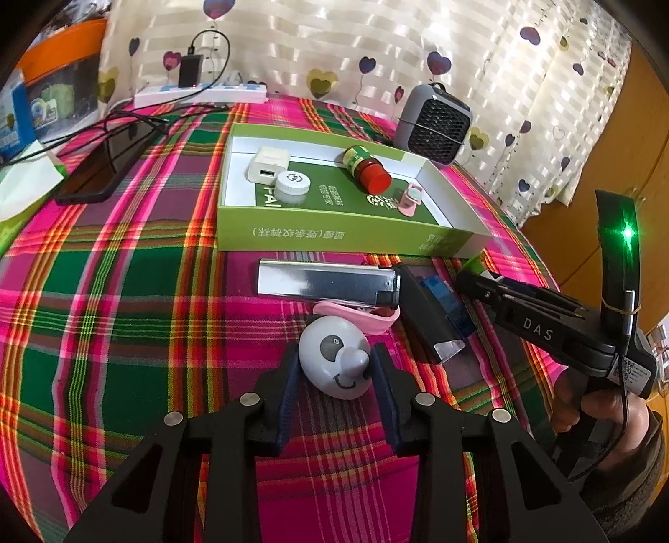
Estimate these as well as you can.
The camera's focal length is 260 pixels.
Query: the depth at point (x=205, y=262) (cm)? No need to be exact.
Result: 14 cm.
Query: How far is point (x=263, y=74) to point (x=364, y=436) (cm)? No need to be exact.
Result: 61 cm.
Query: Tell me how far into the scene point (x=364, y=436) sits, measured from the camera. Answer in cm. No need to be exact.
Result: 11 cm.
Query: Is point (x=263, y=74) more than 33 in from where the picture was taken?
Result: No.
